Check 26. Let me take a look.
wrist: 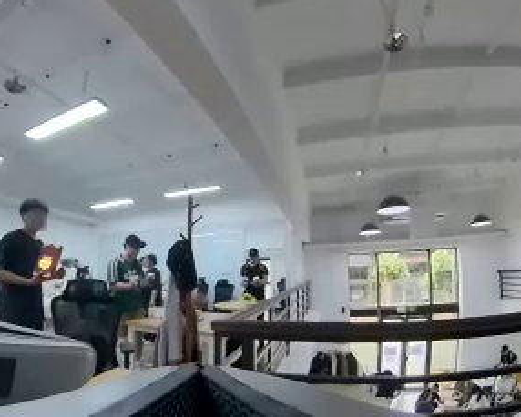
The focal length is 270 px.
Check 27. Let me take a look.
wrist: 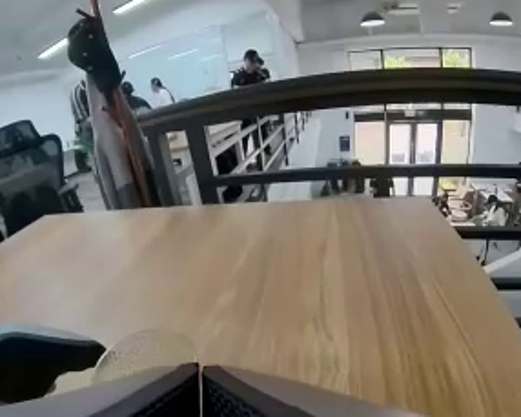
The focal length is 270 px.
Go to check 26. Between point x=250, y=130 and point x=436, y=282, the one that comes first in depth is point x=250, y=130.
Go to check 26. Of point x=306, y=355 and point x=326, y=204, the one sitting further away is point x=326, y=204.
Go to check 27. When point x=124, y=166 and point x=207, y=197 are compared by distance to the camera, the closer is point x=207, y=197.
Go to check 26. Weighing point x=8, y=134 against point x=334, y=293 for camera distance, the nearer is point x=8, y=134.
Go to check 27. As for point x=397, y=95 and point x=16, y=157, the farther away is point x=16, y=157.
